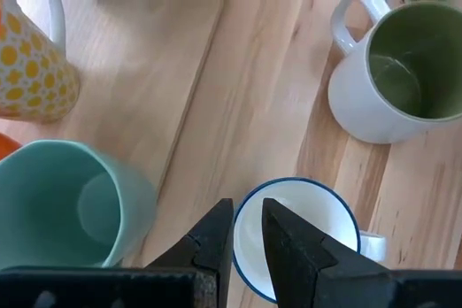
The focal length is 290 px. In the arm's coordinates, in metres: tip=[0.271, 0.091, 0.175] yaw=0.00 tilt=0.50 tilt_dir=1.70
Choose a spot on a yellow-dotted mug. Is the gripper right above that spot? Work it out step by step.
Yellow-dotted mug: pixel (1, 62)
Spot straight below the gripper: (248, 208)
Offset right in the picture ~ -0.145 m
Offset up in the picture ~ 0.087 m
Picture right, in the arm's axes = (cos(yaw), sin(yaw)) = (cos(0.00), sin(0.00)) = (1.000, 0.000)
Picture up, in the arm's axes = (-sin(yaw), cos(yaw)) = (0.000, 1.000)
Move = offset right * picture right + offset up * picture up = -0.145 * (1.000, 0.000) + 0.087 * (0.000, 1.000) = (-0.145, 0.087) m
Goal = tip + move = (0.271, 0.091) + (-0.145, 0.087) = (0.126, 0.178) m
Length of the move = sqrt((-0.145)**2 + 0.087**2) = 0.169 m
Lined up (within 0.02 m)? 0.169 >= 0.02, so no
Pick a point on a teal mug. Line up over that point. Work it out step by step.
Teal mug: pixel (55, 204)
Spot straight below the gripper: (248, 208)
Offset right in the picture ~ -0.145 m
Offset up in the picture ~ 0.004 m
Picture right, in the arm's axes = (cos(yaw), sin(yaw)) = (cos(0.00), sin(0.00)) = (1.000, 0.000)
Picture up, in the arm's axes = (-sin(yaw), cos(yaw)) = (0.000, 1.000)
Move = offset right * picture right + offset up * picture up = -0.145 * (1.000, 0.000) + 0.004 * (0.000, 1.000) = (-0.145, 0.004) m
Goal = tip + move = (0.271, 0.091) + (-0.145, 0.004) = (0.126, 0.095) m
Length of the move = sqrt((-0.145)**2 + 0.004**2) = 0.145 m
Already lined up (within 0.02 m)? 0.145 >= 0.02, so no
